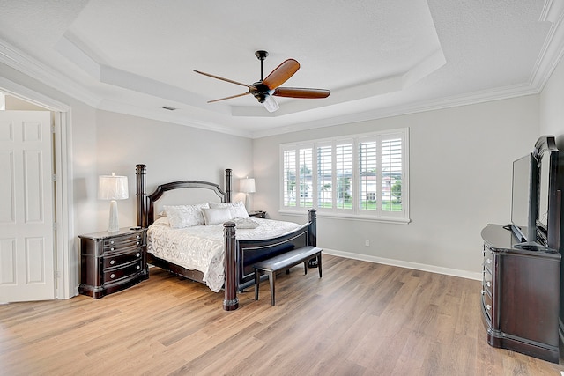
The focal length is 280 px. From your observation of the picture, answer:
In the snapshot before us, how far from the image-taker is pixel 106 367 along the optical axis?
2156 millimetres

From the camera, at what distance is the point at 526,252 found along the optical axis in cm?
229

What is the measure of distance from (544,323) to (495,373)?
62 cm

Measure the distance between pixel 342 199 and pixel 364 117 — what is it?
1.55m

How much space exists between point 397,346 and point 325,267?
225 centimetres

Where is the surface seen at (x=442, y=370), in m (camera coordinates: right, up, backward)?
(1.24, -1.40, -2.12)

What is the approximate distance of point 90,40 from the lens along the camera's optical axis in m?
2.76

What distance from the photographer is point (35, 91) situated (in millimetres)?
2990

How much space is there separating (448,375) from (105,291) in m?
3.79

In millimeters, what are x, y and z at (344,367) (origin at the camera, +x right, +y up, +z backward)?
(486, -1406, -2160)

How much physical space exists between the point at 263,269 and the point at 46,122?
3164 millimetres

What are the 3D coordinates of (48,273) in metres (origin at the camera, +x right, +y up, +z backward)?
(-2.87, -1.05, -3.38)

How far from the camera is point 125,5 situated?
2.22 m

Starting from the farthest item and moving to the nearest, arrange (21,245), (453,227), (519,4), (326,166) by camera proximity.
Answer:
(326,166) → (453,227) → (21,245) → (519,4)

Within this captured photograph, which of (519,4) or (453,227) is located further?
(453,227)

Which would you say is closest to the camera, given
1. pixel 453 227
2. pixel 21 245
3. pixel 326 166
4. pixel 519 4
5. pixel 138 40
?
pixel 519 4

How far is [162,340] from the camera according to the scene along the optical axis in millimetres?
2543

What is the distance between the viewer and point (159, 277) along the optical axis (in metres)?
4.26

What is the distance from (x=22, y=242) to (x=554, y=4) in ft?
18.3

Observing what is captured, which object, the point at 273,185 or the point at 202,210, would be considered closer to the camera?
the point at 202,210

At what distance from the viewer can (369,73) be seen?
12.1 ft

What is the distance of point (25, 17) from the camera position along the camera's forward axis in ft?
6.99

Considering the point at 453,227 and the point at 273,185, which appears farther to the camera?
the point at 273,185
